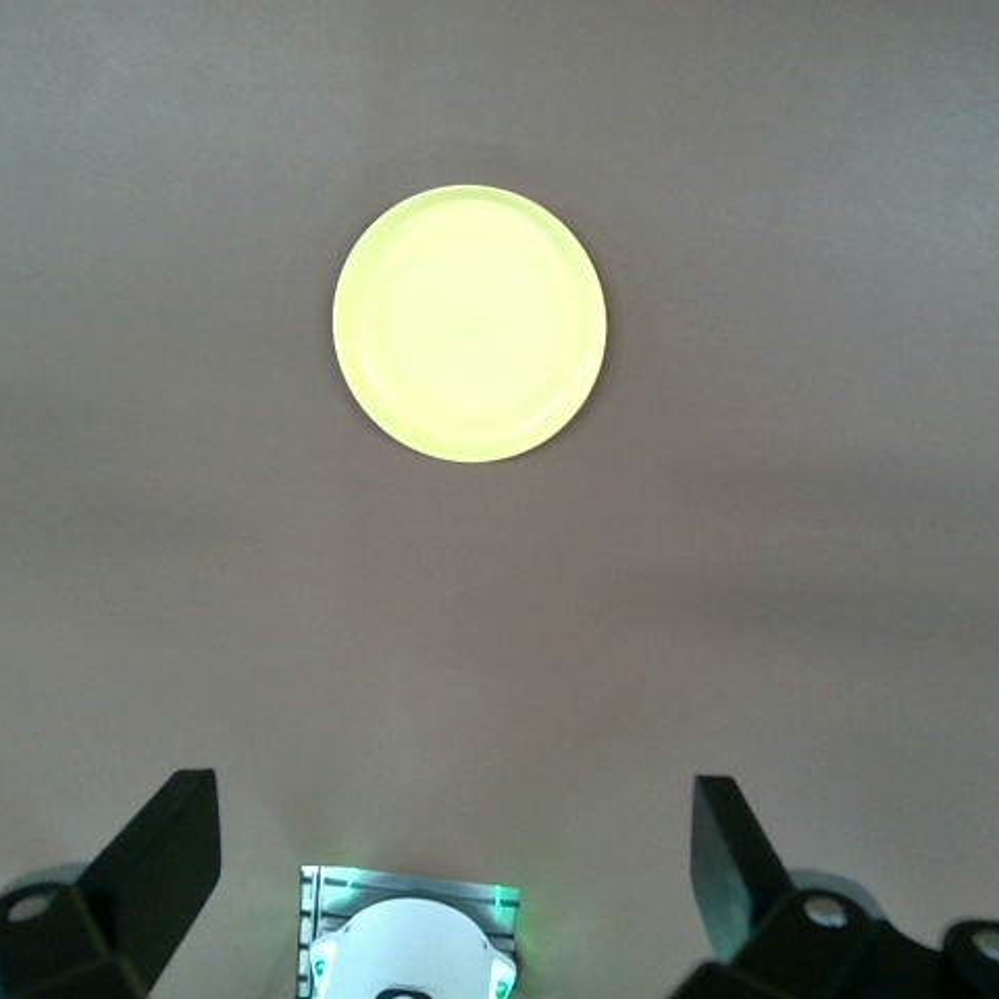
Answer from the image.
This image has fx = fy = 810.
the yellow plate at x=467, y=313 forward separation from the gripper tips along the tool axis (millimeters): 415
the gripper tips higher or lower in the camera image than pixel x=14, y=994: higher
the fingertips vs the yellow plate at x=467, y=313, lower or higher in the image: lower
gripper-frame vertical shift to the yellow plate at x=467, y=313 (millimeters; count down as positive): -144
